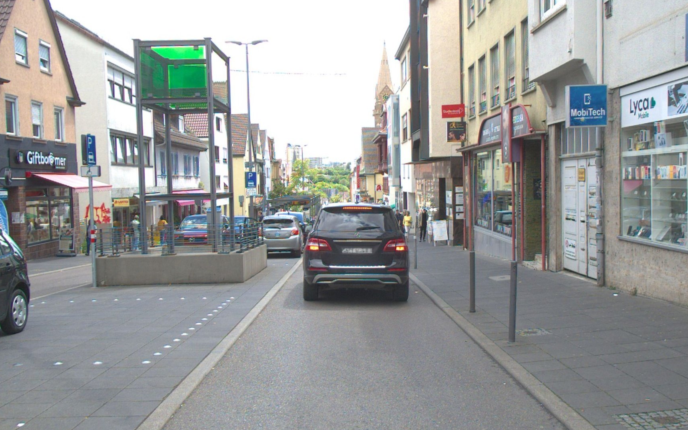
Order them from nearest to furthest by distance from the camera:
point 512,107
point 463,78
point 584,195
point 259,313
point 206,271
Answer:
point 259,313
point 584,195
point 206,271
point 512,107
point 463,78

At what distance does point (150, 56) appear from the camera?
50.5ft

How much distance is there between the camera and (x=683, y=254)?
355 inches

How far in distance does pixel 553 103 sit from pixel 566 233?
2711mm

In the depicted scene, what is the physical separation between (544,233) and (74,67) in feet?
93.1

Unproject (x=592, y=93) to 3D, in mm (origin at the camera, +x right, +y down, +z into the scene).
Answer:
(4300, -2008, 11074)

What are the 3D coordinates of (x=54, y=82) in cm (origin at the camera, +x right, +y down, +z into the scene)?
(-1248, -544, 2815)

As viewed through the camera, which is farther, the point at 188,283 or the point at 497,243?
the point at 497,243

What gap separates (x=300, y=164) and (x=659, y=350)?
58377 mm

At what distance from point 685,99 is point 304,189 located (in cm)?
5519

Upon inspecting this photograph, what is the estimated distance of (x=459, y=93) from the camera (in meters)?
27.3

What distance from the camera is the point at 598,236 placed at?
11.8 m

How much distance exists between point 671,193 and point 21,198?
22979mm

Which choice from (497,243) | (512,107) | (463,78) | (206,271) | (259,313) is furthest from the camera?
(463,78)

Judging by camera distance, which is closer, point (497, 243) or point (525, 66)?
point (525, 66)

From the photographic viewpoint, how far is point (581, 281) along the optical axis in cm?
1240

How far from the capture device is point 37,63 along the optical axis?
87.4 feet

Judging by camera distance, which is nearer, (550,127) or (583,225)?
(583,225)

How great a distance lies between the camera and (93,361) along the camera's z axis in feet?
22.2

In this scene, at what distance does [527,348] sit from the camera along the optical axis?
7331 mm

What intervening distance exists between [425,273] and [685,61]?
907cm

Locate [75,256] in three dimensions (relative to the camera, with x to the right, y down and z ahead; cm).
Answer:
(-1154, 168, 2802)

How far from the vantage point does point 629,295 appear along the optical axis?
406 inches
